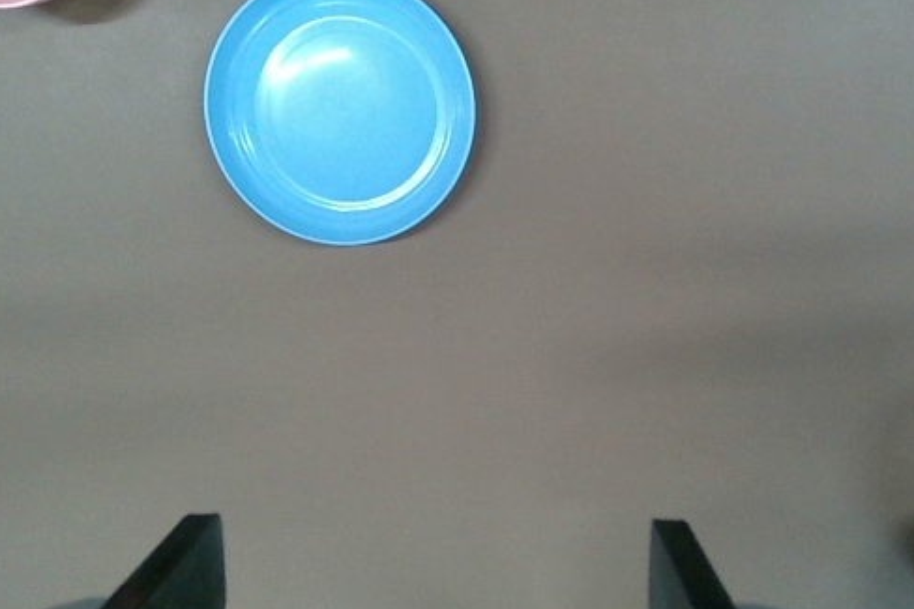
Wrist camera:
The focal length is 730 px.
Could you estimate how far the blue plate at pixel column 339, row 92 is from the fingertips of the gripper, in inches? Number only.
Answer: 17.4
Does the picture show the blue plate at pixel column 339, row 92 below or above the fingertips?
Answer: above
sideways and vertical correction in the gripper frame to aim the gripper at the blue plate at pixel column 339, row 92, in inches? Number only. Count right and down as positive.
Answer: (-3.9, -5.9)
